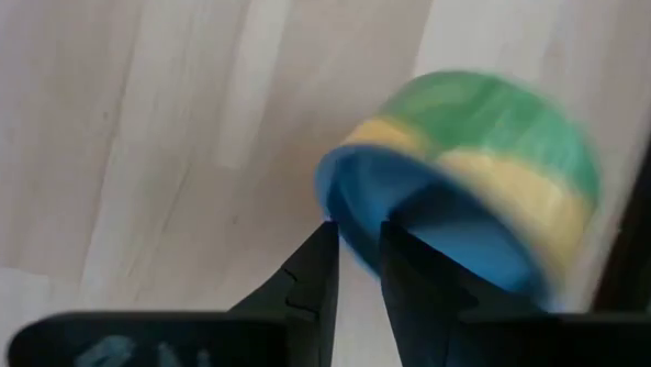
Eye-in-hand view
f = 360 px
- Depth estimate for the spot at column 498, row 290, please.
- Approximately 66 mm.
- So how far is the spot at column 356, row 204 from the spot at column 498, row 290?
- Approximately 49 mm.
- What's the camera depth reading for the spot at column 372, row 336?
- Approximately 137 mm.
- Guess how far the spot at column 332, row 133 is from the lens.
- Approximately 126 mm.
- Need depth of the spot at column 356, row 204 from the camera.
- Approximately 107 mm.
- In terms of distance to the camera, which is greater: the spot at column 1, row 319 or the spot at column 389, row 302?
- The spot at column 1, row 319.
